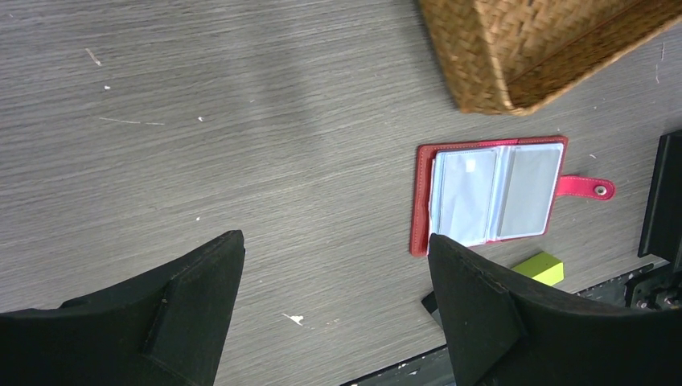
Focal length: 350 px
Query: Tell me the distance from the viewpoint to the woven tray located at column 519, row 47. I need it in m. Reply in plain English.
Result: About 0.286m.
Query: I need the distance between the fingertips and the green block. I need it in m. Reply in plain English.
Result: roughly 0.307m
Query: Give the horizontal offset in the image from the fingertips to the woven tray. I need it in m. Reply in plain English.
Result: Should be 0.153m to the right.
